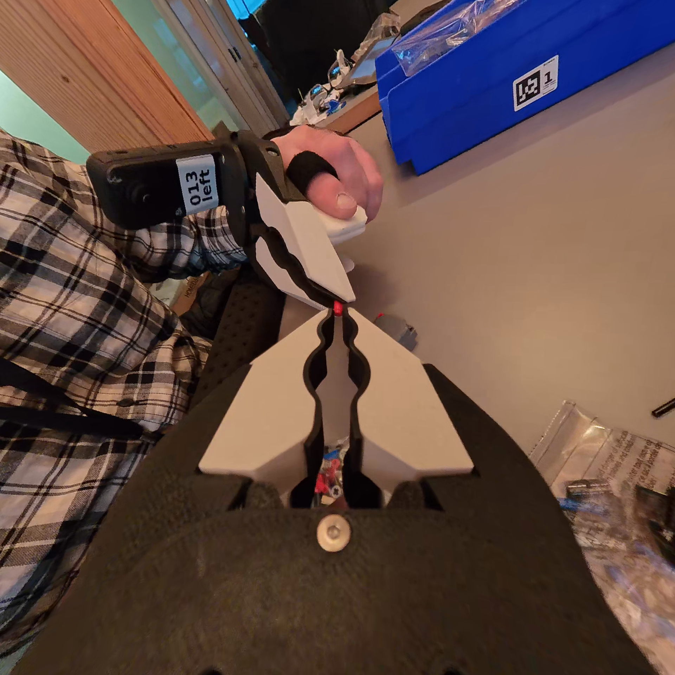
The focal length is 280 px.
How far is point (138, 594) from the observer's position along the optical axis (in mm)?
42

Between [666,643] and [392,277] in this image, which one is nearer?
[666,643]

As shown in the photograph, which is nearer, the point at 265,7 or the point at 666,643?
the point at 666,643

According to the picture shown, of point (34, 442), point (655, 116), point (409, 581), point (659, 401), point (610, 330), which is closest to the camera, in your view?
point (409, 581)

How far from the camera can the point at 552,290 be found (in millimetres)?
199

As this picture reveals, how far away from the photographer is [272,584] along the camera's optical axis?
4.3cm

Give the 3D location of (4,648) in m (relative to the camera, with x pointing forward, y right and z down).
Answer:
(0.216, -0.253, 0.236)

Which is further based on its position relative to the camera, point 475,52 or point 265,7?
point 265,7

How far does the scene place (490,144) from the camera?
33.5 centimetres

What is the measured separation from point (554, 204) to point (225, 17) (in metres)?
6.169

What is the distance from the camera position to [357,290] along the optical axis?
307mm

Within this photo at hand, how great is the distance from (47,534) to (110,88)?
68.6 centimetres

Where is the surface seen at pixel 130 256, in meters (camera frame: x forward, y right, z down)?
(0.369, -0.269, -0.105)

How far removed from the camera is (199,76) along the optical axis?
356.1cm

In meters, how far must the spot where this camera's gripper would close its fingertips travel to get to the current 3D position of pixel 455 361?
0.105

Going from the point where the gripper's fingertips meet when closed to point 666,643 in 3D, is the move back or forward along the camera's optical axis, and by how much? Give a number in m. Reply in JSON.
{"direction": "back", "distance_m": 0.050}

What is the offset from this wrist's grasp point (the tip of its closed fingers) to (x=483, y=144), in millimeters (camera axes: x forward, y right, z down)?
(189, 175, -217)

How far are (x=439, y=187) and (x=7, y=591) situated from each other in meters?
0.513

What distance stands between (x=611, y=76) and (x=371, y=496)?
1.540 ft

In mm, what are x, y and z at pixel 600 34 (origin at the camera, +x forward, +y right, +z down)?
(269, 250, -287)

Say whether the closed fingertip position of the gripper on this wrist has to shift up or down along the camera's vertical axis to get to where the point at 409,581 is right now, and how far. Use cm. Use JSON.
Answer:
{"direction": "down", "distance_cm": 5.3}

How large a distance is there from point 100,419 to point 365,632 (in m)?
0.294

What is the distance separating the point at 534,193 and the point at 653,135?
8.7 cm

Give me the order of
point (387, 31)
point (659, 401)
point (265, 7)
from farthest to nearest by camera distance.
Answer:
point (265, 7)
point (387, 31)
point (659, 401)

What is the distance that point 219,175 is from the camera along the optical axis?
0.221 metres

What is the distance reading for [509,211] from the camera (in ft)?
0.856

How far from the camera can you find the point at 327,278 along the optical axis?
6.03 inches
